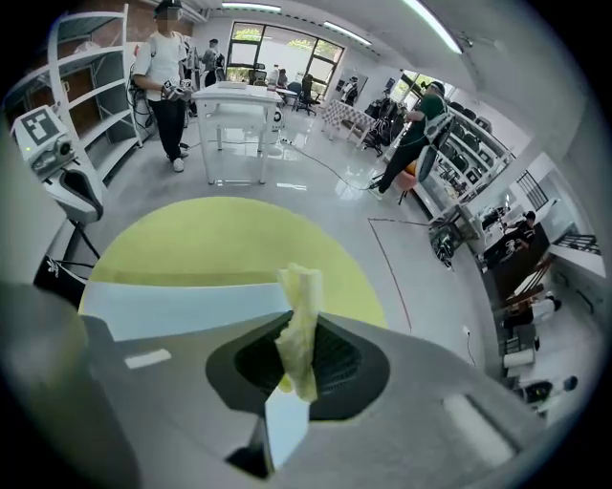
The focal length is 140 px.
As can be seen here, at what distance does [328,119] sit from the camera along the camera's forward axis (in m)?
2.438

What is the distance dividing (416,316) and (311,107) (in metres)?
5.652

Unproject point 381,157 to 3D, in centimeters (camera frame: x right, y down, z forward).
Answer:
(192.6, -208.5, 302.3)

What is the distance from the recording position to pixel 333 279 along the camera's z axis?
10.27 inches

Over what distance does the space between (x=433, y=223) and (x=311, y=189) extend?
243.3 centimetres

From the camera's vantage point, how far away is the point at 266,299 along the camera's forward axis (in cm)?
15.9

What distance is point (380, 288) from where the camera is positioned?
45.69 inches

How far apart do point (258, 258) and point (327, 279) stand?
0.129 metres

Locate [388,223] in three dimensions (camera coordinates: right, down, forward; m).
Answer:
(1.080, -0.218, 1.661)

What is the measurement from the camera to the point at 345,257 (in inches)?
11.52

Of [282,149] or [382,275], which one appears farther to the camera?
[282,149]

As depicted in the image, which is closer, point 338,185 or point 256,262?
point 256,262

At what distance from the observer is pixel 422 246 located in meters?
1.686

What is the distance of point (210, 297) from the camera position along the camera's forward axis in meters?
0.142

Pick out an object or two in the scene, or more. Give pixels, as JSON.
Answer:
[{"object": "cloth", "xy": [299, 315]}]

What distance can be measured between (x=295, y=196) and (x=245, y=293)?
135.4 cm

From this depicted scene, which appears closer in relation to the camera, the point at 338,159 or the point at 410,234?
the point at 410,234

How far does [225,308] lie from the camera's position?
0.141 meters
